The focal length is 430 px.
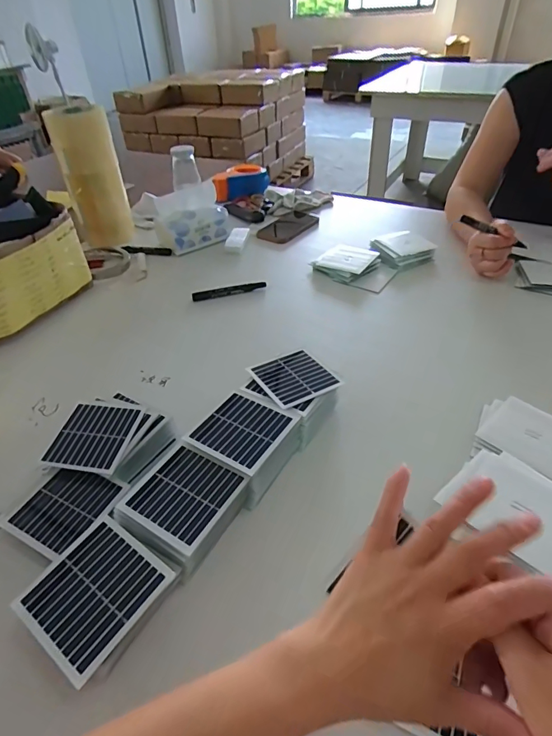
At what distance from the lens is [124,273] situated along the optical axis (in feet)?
2.720

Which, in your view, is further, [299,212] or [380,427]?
[299,212]

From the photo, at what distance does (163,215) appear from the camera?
84.8cm

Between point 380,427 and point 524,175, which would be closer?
point 380,427

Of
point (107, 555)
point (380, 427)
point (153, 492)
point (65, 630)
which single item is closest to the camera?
point (65, 630)

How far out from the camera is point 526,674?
22.2cm

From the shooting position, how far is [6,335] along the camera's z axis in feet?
2.166

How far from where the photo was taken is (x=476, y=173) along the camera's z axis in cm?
93.9

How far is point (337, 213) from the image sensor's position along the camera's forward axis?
1.039 m

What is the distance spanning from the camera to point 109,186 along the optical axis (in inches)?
34.62

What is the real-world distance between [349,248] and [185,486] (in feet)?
1.880

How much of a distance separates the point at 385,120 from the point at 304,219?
1.695 m

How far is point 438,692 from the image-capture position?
24.0cm

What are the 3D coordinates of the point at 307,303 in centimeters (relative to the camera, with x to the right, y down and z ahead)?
(5.5, -11.2, 74.6)

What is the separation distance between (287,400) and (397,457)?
254 mm

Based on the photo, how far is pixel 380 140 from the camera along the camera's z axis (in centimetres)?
236.7

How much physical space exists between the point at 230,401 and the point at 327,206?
75.3 cm

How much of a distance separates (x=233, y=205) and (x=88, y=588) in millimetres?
933

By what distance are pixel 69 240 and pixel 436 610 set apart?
722mm

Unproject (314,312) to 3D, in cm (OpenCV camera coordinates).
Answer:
(6.6, -9.6, 73.7)

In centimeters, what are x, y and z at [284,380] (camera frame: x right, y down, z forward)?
(1.0, 1.5, 51.2)

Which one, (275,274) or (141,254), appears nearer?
(275,274)

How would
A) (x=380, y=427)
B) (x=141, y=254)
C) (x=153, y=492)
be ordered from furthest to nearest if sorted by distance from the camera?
1. (x=141, y=254)
2. (x=380, y=427)
3. (x=153, y=492)
